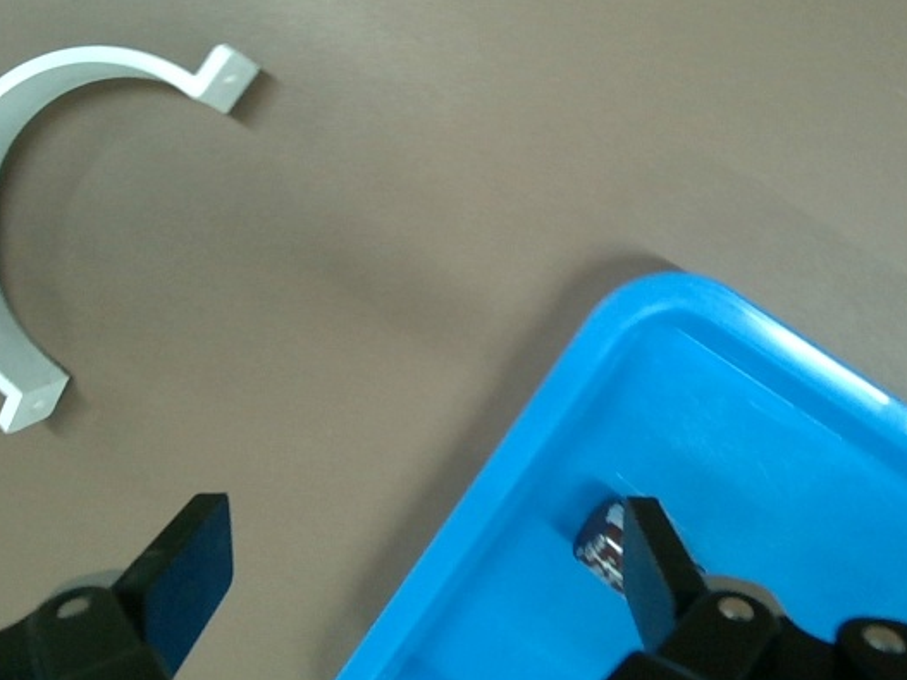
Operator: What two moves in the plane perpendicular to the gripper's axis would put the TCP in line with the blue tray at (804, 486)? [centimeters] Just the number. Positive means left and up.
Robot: -14.8, -3.2
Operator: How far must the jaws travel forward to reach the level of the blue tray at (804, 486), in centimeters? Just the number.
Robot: 10.5
